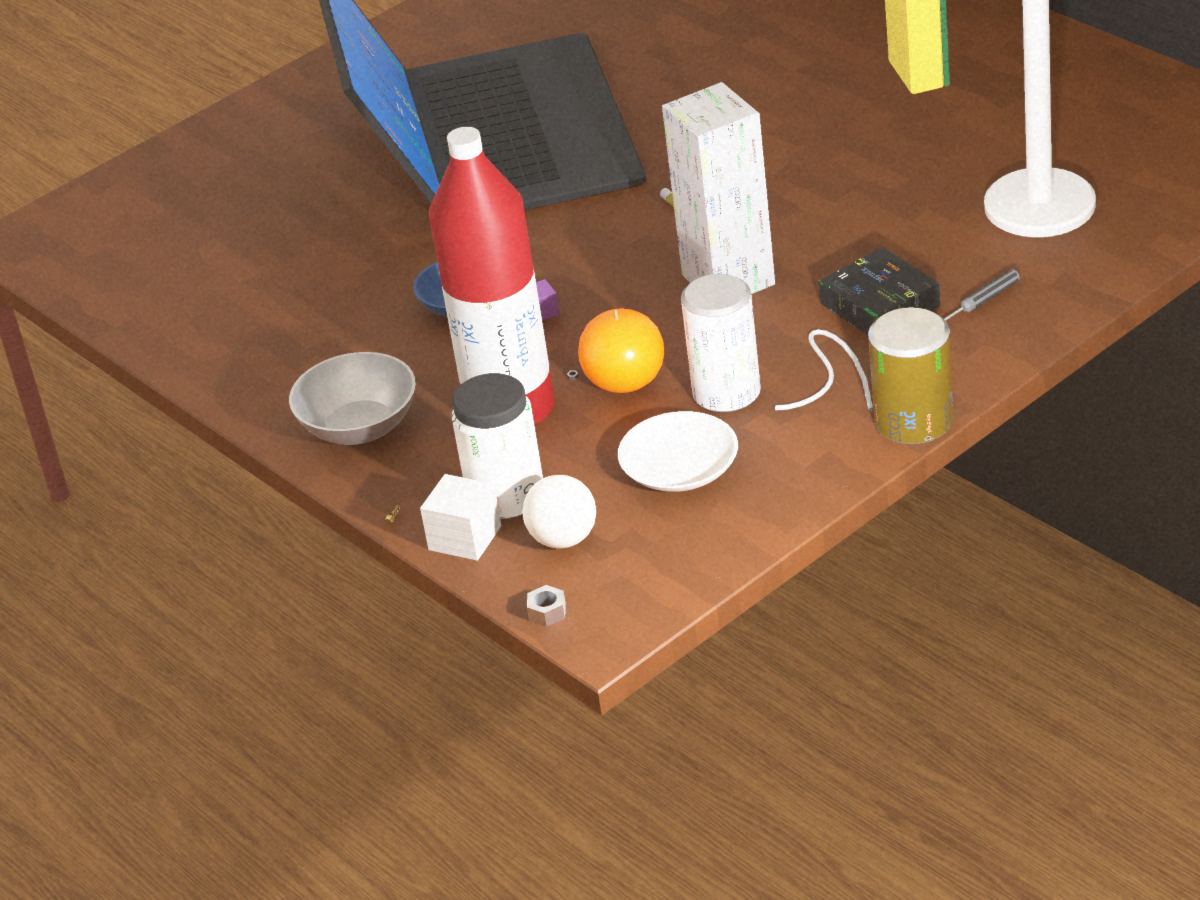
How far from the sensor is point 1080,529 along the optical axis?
11.951 ft

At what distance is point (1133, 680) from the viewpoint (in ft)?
11.317

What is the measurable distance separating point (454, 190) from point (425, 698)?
116.2 centimetres

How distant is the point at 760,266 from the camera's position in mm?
2815

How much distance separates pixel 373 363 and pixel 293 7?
2374 mm

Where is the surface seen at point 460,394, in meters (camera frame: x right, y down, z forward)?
(-0.127, -0.051, 2.551)

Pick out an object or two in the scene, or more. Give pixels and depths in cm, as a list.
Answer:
- box (719, 187): 273.5 cm
- laptop (500, 93): 316.1 cm

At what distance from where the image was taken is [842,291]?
276.5 cm

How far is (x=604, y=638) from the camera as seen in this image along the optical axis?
2.457 meters

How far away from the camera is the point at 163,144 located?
3.184m

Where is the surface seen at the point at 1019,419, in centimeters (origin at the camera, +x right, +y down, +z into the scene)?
(54.3, -3.9, 362.3)

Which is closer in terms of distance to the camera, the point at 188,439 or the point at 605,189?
the point at 605,189

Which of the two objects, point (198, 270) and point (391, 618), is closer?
point (198, 270)

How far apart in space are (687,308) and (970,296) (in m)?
0.316

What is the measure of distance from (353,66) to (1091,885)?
1246 mm

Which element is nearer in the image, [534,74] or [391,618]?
[534,74]

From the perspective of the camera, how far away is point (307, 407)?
2.734m

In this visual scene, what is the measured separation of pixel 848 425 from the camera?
8.689 ft
